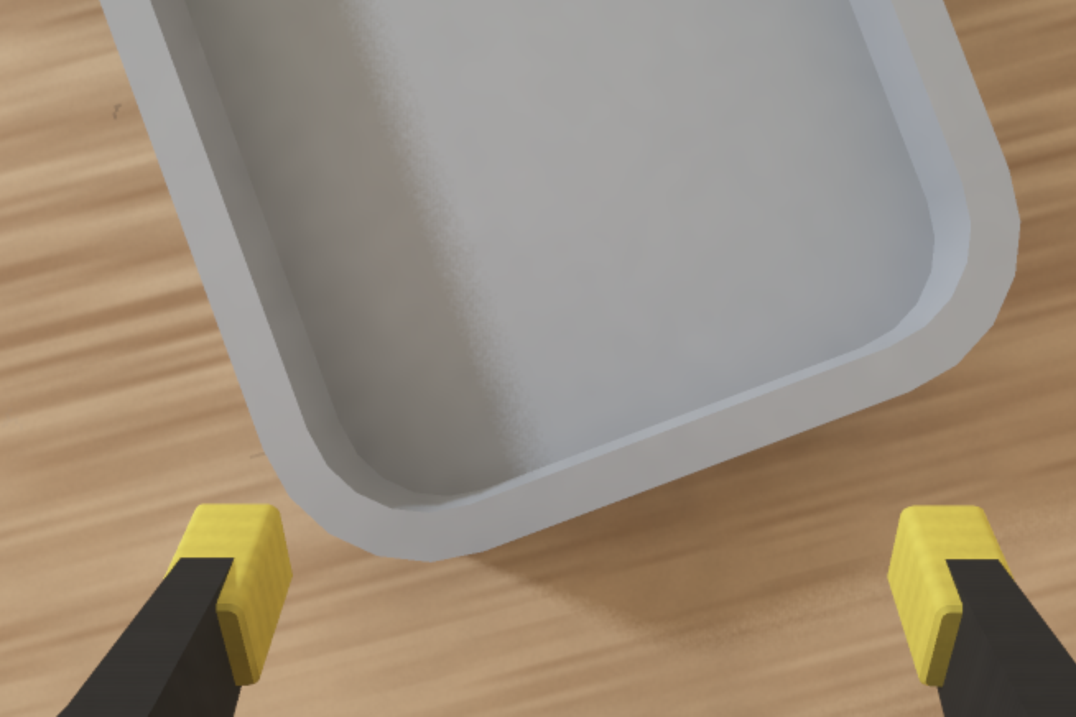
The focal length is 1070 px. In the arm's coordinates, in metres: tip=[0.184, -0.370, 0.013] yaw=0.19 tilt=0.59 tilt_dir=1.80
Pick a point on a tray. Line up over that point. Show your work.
Tray: pixel (558, 199)
Where the gripper would land: (598, 491)
Gap right in the picture ≈ -0.006 m
Gap up in the picture ≈ 0.043 m
Picture right, in the arm's axes = (cos(yaw), sin(yaw)) = (cos(0.19), sin(0.19)) = (0.982, 0.189)
Picture up, in the arm's axes = (-sin(yaw), cos(yaw)) = (-0.189, 0.982)
Move = gap right × picture right + gap up × picture up = -0.006 × (0.982, 0.189) + 0.043 × (-0.189, 0.982) = (-0.014, 0.041) m
Goal = tip + move = (0.184, -0.370) + (-0.014, 0.041) = (0.170, -0.329) m
Distance to move = √((-0.014)² + 0.041²) = 0.043 m
Lined up to begin with (within 0.02 m)? 0.043 ≥ 0.02, so no
